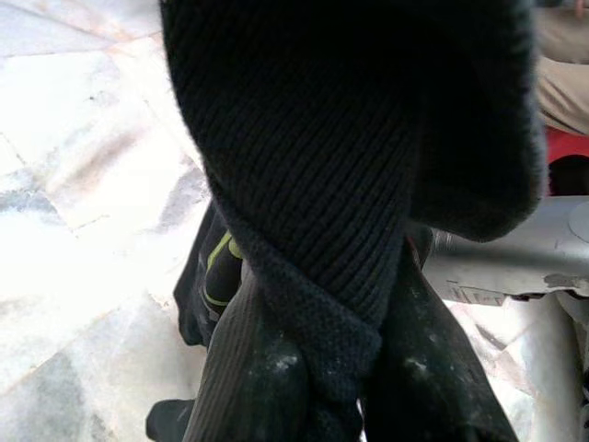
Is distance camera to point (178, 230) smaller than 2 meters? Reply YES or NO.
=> YES
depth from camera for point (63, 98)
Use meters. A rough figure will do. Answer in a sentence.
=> That's 0.90 meters.
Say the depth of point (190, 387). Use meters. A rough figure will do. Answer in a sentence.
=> The camera is 0.74 meters from point (190, 387).
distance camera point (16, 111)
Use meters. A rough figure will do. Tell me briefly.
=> Roughly 0.85 meters.
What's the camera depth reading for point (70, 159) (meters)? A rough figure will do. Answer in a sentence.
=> It's roughly 0.85 meters from the lens.
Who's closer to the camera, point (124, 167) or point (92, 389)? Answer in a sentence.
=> That's point (92, 389).
